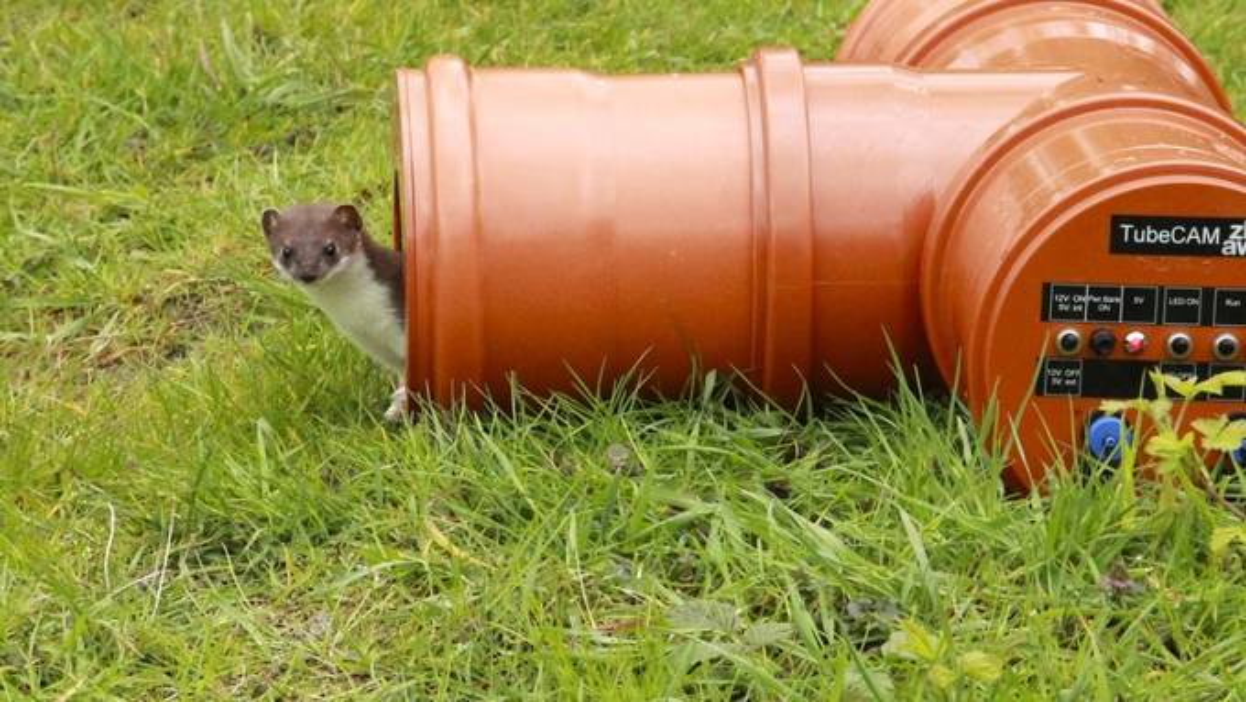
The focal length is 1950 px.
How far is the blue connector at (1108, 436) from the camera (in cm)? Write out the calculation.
Opposite edges: (1108, 413), (1108, 465)
Actual size: about 9.4 cm
Apparent size = 465 - 413 = 52 px
Distance from the camera = focal length * actual size / apparent size = 1950 * 9.4 / 52 = 352.5 cm
